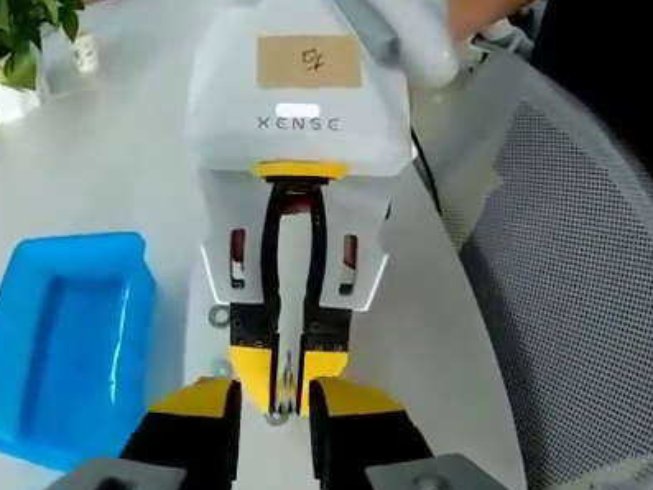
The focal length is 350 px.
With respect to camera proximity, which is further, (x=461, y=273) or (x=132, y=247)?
(x=461, y=273)

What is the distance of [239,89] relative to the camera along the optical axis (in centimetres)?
7.5

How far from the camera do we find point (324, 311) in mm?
155

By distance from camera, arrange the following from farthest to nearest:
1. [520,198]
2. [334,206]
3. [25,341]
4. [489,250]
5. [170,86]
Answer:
[170,86] → [489,250] → [520,198] → [25,341] → [334,206]

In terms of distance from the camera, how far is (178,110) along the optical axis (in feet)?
1.344

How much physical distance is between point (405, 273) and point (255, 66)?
0.230 meters

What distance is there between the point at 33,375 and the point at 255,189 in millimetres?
231

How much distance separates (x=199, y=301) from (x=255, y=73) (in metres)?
0.208

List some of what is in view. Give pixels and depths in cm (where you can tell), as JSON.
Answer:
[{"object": "small washer", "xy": [219, 314], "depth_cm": 24.2}, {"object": "grey mesh chair", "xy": [596, 323]}]

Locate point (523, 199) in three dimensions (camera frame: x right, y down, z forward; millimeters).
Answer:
(175, -36, 269)

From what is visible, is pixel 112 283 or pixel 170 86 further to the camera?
pixel 170 86

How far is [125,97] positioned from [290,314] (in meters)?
0.437

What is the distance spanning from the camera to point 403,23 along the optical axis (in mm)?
74

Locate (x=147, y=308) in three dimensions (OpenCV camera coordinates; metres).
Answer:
(-0.126, 0.047, 0.222)

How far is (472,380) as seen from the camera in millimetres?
225

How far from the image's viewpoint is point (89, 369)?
0.197m

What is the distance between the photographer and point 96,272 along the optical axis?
233mm

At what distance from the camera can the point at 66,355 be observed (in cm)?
19.9
